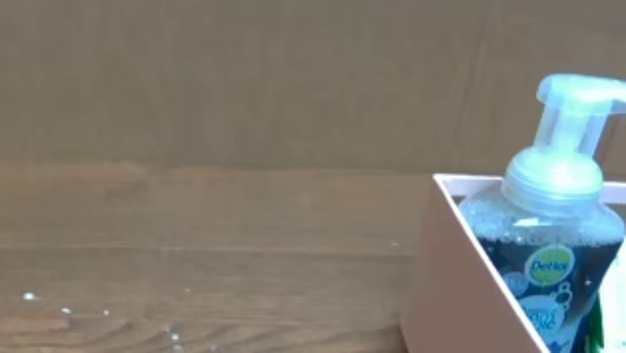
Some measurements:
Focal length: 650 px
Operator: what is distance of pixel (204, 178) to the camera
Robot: 58.6 centimetres or so.
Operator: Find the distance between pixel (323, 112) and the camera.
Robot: Approximately 61.5 centimetres.
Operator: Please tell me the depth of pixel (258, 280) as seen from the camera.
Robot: Its depth is about 44.6 centimetres.
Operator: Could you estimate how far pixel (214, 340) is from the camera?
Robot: I'd say 37.9 centimetres.
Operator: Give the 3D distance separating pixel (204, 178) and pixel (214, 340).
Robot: roughly 23.2 centimetres
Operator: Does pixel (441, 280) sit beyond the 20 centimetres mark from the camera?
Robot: Yes
